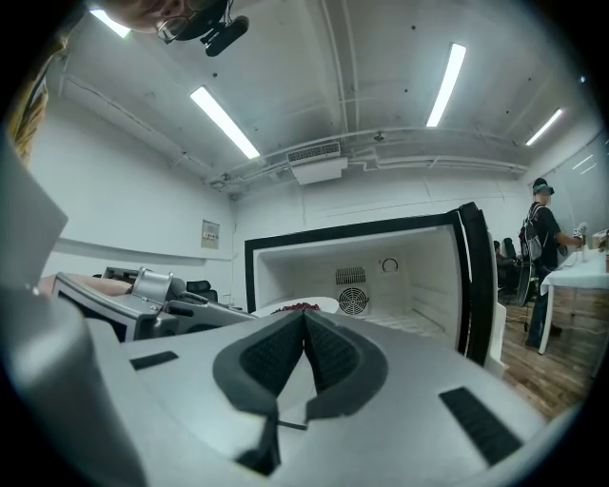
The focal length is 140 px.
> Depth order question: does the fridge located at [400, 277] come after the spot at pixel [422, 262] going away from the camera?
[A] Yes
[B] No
A
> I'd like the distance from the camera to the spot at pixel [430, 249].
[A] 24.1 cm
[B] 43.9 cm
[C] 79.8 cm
A
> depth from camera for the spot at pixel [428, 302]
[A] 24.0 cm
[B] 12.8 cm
A
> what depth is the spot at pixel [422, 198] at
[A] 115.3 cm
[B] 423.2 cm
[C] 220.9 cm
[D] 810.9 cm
C
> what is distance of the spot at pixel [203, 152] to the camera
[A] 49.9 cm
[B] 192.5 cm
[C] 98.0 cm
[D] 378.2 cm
B
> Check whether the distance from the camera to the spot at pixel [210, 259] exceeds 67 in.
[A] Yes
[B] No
A
